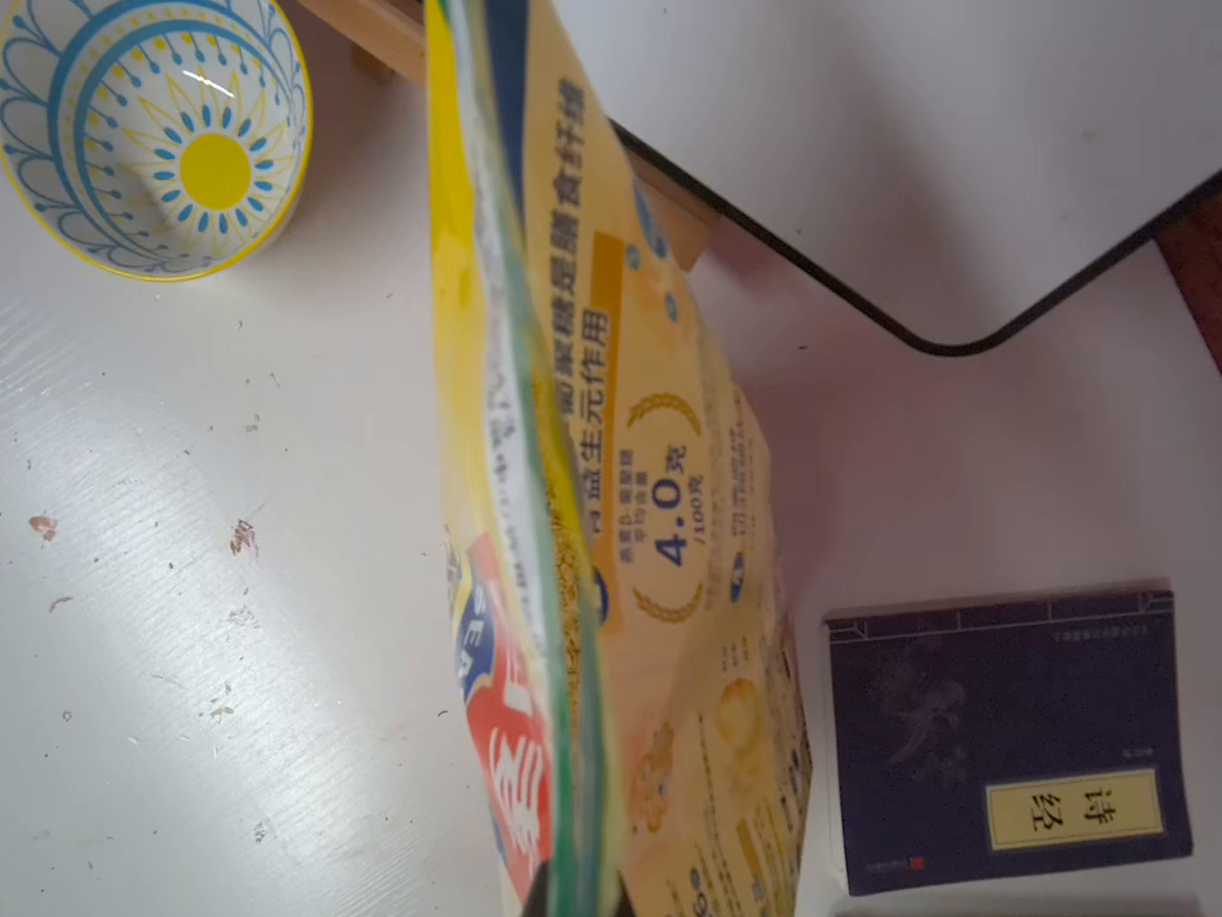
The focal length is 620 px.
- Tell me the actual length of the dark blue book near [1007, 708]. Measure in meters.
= 0.184
